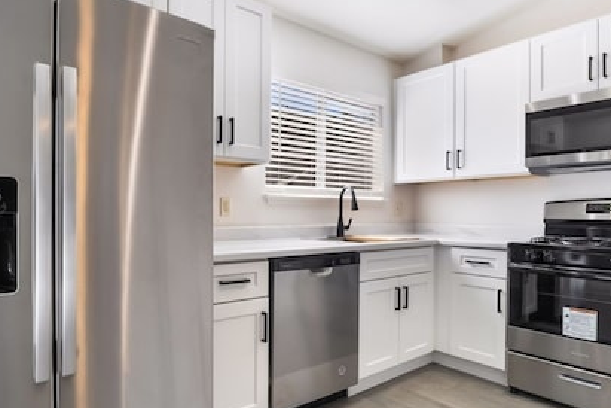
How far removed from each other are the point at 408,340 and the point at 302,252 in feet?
3.88

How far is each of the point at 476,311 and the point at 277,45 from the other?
90.9 inches

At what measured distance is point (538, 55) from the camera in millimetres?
2828

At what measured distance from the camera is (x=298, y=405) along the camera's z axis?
2211 millimetres

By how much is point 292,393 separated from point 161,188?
1333mm

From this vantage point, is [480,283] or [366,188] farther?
[366,188]

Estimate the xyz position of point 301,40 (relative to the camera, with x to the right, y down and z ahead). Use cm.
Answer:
(-4, -120, 312)

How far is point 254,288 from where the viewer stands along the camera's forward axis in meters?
2.03

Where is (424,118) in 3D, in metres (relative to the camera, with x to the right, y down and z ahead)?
(0.98, -0.70, 3.48)

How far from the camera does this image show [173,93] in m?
1.55

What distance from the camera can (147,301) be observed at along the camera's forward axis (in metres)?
1.46

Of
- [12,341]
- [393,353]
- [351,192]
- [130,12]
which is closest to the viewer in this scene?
[12,341]

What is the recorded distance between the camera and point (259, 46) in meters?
2.45

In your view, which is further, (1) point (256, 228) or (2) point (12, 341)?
(1) point (256, 228)

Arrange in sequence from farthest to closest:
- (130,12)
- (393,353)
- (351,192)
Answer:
(351,192) → (393,353) → (130,12)

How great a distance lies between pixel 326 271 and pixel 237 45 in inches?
53.3

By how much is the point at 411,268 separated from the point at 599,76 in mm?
1634

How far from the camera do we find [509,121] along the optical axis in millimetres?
2966

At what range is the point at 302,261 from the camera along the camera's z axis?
222 centimetres

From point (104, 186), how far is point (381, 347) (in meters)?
1.98

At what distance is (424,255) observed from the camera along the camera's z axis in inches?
117

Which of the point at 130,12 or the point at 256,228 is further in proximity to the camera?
the point at 256,228

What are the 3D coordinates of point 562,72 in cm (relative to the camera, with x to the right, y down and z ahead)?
(165, -84, 273)
